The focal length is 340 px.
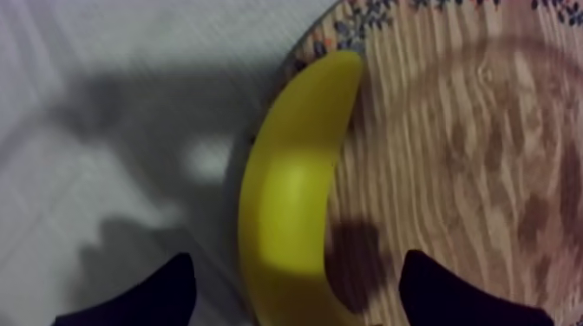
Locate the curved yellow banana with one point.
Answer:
(291, 181)

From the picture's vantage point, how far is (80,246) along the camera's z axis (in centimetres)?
17.4

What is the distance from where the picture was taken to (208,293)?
0.592 ft

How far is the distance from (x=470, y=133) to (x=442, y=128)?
2.0 centimetres

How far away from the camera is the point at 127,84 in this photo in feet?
0.522

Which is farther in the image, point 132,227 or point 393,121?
point 132,227

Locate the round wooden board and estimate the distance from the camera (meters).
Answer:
(487, 173), 0.169 meters

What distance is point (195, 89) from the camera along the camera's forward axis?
16.1 cm

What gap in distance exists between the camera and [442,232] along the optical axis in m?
0.157

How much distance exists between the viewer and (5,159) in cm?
16.4

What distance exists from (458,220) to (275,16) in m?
0.141

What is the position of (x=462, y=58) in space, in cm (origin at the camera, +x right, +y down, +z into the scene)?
(8.3, -5.2, 14.1)

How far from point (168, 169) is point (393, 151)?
113mm

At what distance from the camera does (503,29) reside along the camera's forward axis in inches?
5.59

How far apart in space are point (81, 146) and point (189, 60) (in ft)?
0.263

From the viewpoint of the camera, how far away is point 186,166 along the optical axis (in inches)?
6.58

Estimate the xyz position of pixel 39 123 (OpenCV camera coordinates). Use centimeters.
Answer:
(-15.3, -2.6, 16.1)

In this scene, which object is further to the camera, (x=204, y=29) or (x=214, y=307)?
(x=214, y=307)
